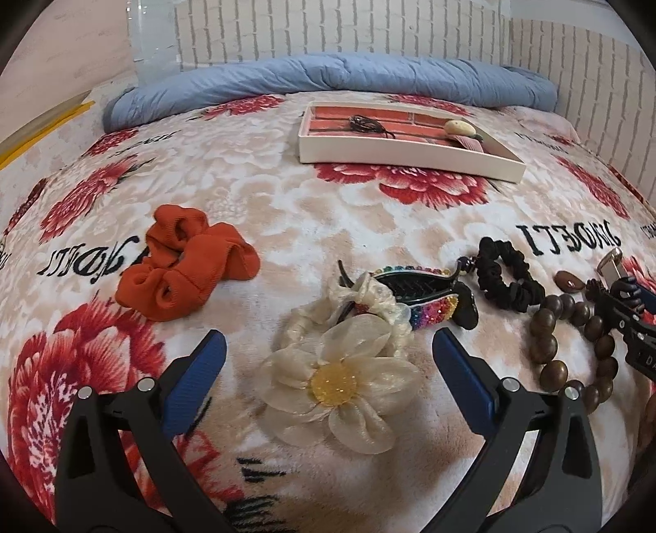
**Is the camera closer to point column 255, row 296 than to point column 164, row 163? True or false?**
true

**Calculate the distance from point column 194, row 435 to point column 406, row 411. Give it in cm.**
10.4 cm

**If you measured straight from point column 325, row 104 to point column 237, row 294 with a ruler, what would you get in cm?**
43.4 cm

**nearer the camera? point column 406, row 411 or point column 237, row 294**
point column 406, row 411

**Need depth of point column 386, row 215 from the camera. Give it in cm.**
21.8 cm

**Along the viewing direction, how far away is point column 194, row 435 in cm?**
8.9 cm

